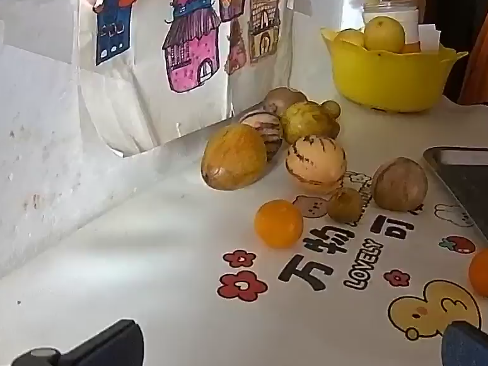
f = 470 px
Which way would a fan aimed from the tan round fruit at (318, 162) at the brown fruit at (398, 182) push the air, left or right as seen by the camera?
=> right
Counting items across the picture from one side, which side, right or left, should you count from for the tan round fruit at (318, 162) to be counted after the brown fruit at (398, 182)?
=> right
